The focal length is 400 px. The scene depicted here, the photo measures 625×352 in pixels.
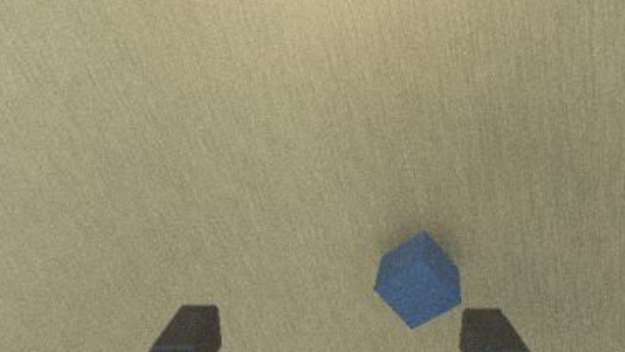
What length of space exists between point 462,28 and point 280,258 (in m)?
0.153

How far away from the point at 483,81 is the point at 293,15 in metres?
0.089

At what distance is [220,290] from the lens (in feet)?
0.850

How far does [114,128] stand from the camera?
0.237m

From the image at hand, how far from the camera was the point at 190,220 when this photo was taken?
9.67 inches

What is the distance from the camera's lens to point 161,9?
0.205 meters

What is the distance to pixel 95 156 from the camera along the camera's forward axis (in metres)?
0.249

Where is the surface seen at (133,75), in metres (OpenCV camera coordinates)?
(-0.093, -0.051, 0.222)

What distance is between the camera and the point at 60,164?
25.8cm

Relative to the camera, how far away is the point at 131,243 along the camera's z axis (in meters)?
0.266

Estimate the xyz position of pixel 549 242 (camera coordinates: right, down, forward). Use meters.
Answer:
(0.116, 0.033, 0.188)

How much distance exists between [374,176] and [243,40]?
90 millimetres

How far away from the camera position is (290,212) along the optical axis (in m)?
0.224

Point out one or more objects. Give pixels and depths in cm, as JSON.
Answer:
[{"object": "block", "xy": [419, 281], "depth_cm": 18.3}]
